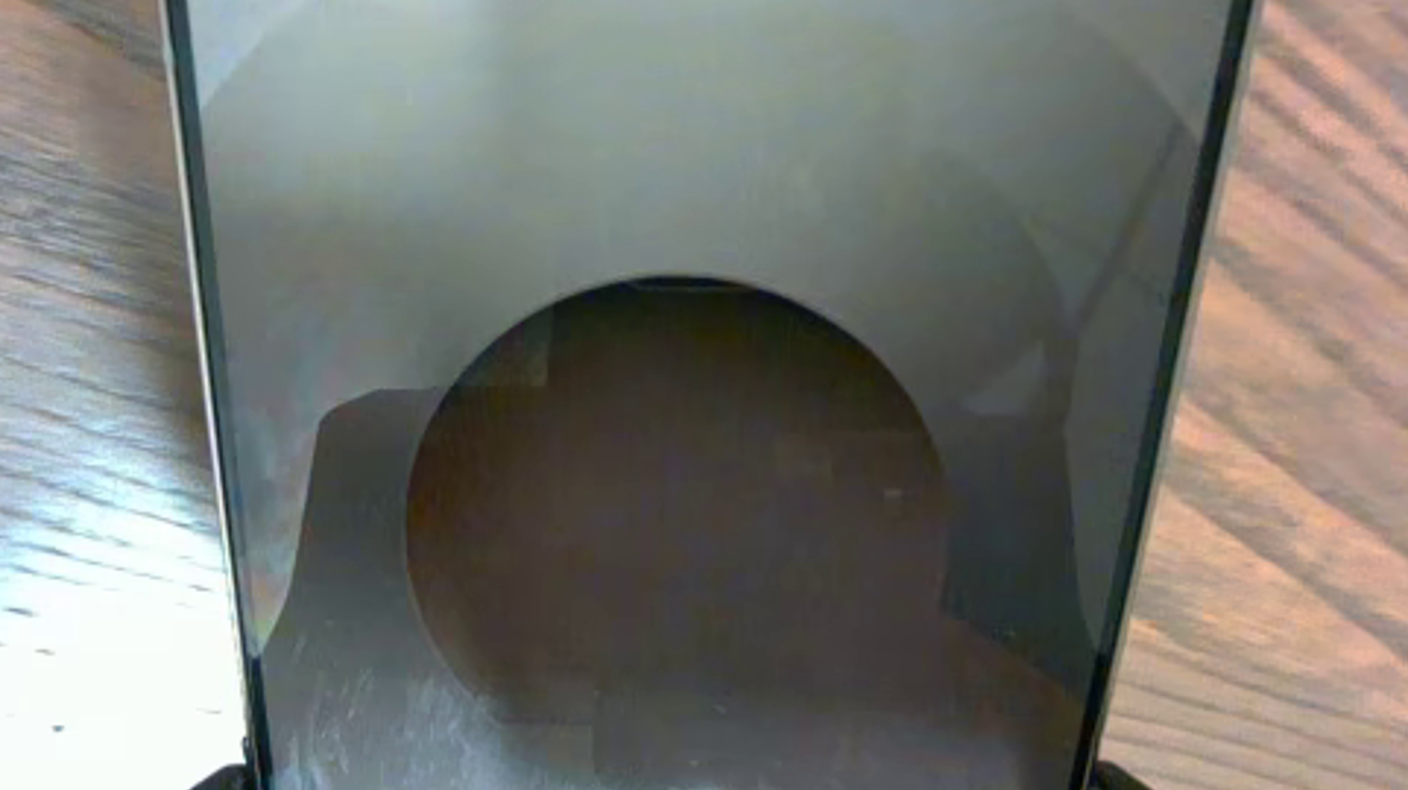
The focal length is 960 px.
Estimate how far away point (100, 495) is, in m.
0.110
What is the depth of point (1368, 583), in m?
0.177
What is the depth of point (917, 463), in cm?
7.6
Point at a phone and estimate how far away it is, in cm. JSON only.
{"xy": [695, 253], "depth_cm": 7.1}
